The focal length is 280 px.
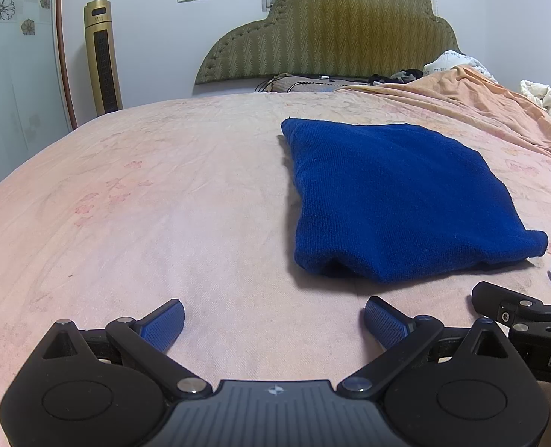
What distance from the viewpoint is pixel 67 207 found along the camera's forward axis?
0.812ft

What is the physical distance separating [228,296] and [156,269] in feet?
0.176

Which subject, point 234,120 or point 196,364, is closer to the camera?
point 196,364

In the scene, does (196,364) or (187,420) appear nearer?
(187,420)

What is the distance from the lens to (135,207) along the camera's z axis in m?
0.228

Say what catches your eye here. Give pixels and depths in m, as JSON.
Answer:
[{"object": "gold tower fan", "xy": [102, 56], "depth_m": 0.938}, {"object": "pink bed sheet", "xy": [147, 218], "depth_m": 0.209}, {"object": "dark blue knitted garment", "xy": [395, 199], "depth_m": 0.170}, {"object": "green padded headboard", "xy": [339, 38], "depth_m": 1.376}]

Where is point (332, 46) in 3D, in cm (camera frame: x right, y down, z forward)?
(33.4, -105.0, 140.1)

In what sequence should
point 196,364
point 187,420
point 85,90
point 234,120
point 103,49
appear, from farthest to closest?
point 85,90
point 103,49
point 234,120
point 196,364
point 187,420

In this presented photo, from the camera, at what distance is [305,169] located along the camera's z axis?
206 mm

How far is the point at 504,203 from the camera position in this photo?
17.5 cm

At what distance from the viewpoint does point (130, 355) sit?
0.068 m

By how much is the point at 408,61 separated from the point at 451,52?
0.950 metres

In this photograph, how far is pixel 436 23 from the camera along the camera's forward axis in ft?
4.582

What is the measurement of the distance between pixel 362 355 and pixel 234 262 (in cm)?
9.1

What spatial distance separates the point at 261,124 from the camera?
0.448 metres

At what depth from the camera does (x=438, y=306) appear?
13.4 centimetres

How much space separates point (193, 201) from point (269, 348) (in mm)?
151

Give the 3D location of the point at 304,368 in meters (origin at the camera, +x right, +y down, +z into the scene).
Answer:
(0.013, 0.062, 0.109)
